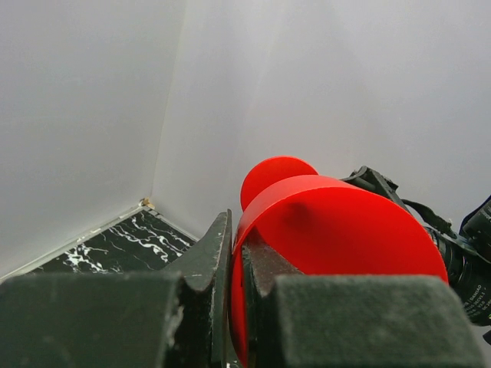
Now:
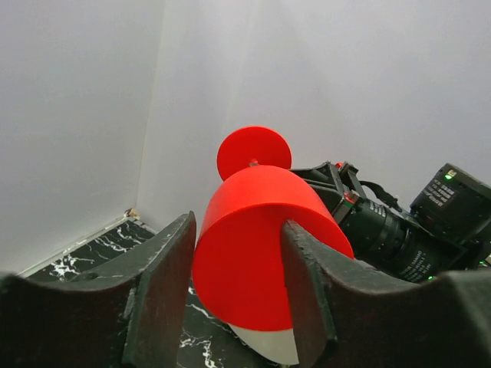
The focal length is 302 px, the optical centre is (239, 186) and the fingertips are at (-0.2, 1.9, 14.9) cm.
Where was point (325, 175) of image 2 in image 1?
[371, 184]
